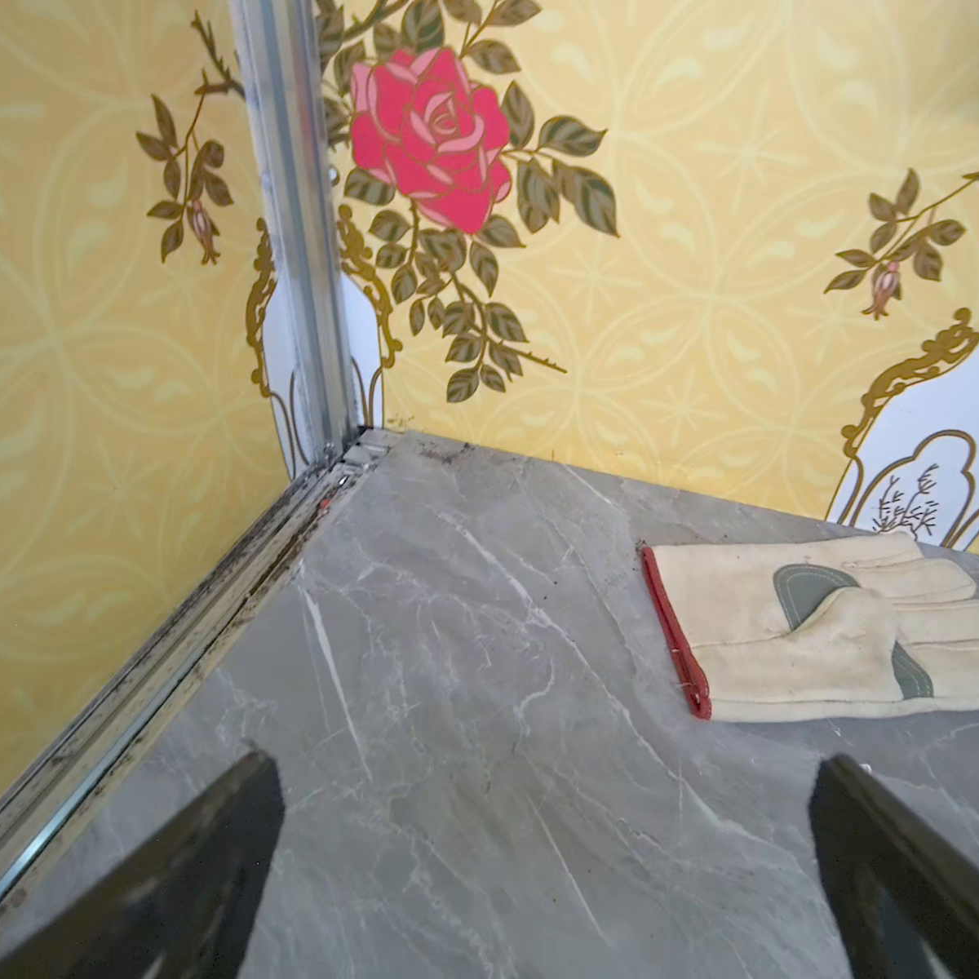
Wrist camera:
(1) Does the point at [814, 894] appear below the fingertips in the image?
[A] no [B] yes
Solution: B
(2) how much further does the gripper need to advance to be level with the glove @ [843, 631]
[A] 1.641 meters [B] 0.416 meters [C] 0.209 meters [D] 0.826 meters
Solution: C
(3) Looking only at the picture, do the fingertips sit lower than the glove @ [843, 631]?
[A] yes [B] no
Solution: A
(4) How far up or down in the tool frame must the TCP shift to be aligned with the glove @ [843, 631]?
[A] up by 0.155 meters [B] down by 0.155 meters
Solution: B
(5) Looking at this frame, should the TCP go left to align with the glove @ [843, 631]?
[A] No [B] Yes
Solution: A
